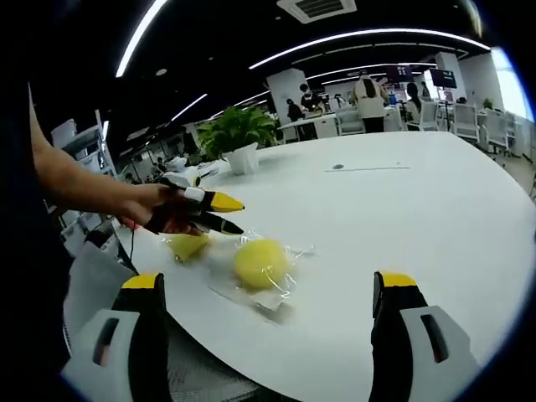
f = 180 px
How wide is the large yellow silicone block seen at column 261, row 263 where the fingers would close on it? Roughly is fine.
~81 mm

At what distance from the camera does the large yellow silicone block seen at column 261, row 263 appear? Roughly is fine.
~233 mm

